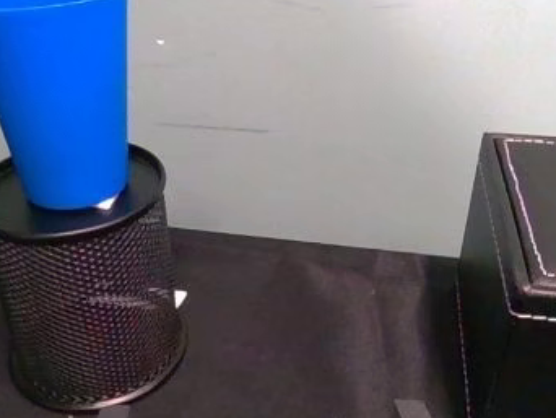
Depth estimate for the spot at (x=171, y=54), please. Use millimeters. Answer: 644 millimeters, roughly.
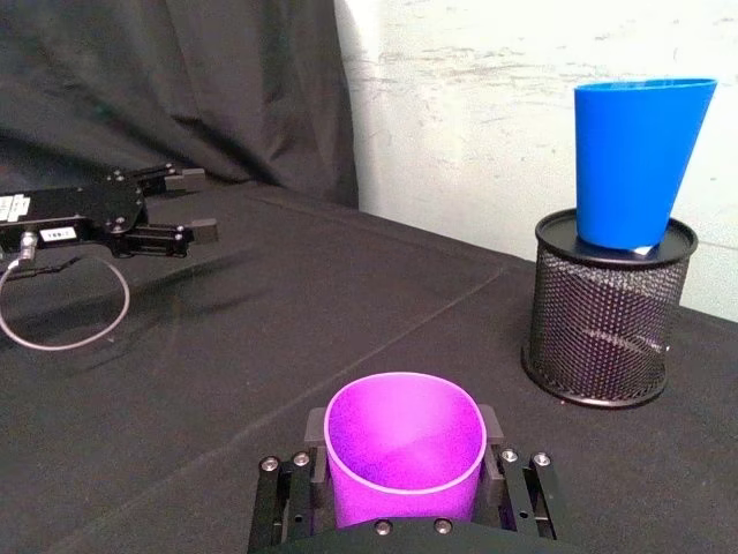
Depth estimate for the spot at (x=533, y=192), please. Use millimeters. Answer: 739 millimeters, roughly.
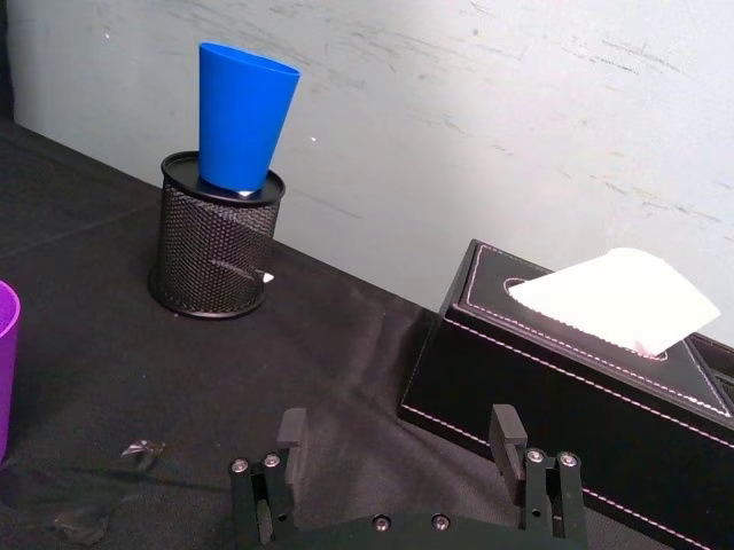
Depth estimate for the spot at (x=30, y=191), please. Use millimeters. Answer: 402 millimeters, roughly.
